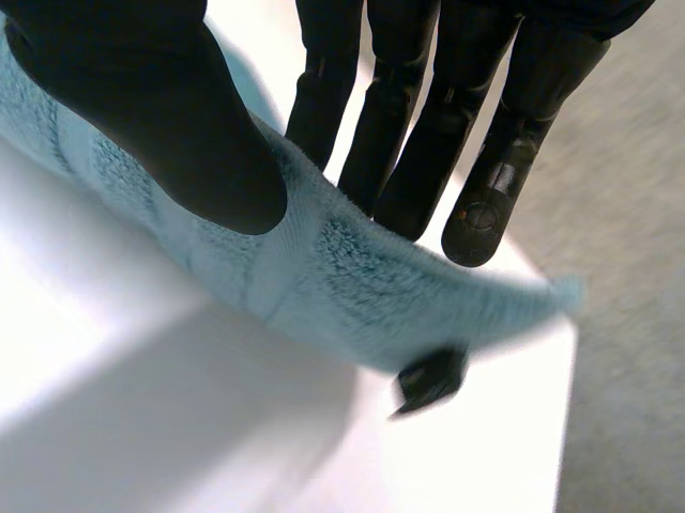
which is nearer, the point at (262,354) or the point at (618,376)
point at (262,354)
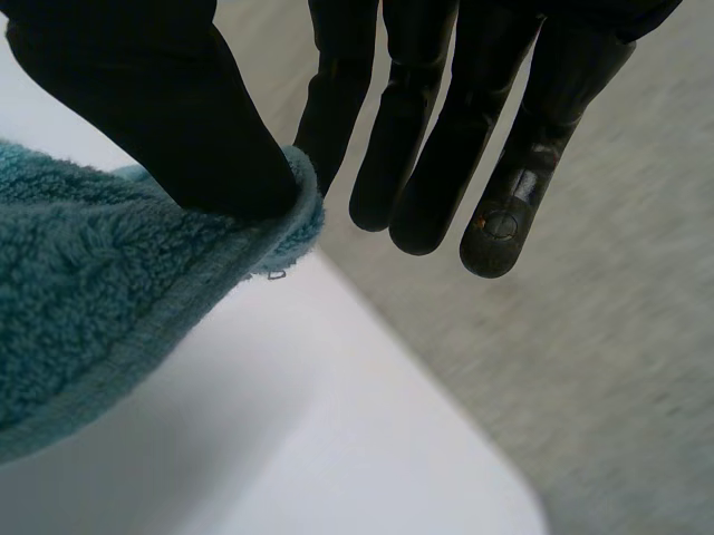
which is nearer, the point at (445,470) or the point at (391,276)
point at (445,470)
